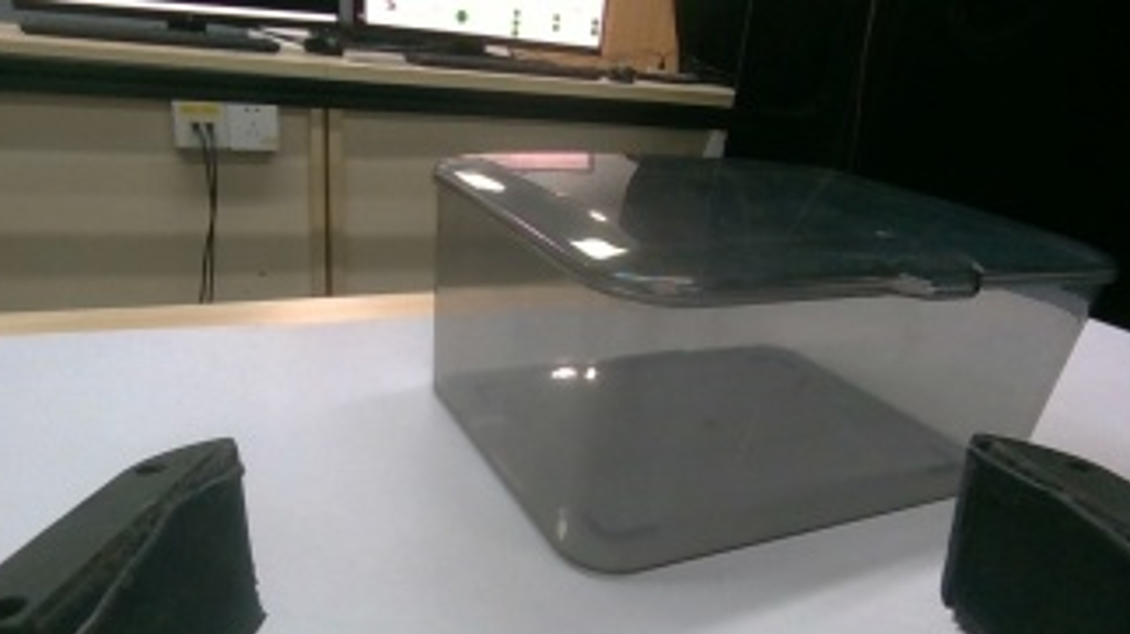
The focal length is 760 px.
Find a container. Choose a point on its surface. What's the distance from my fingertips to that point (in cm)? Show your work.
Where the fingertips would meet: pixel (587, 471), depth ~ 11.4 cm
Container: pixel (757, 376), depth ~ 23.2 cm
Forward = object depth - fingertip depth = 23.2 - 11.4 = 11.8 cm
Right of the fingertips ~ 6.2 cm
Down from the fingertips ~ -2.1 cm
Total distance = sqrt(forward**2 + right**2 + down**2) = sqrt(11.8**2 + 6.2**2 + (-2.1)**2) = 13.5 cm
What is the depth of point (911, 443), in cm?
28.2
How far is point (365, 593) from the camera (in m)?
0.232
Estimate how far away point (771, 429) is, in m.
0.245
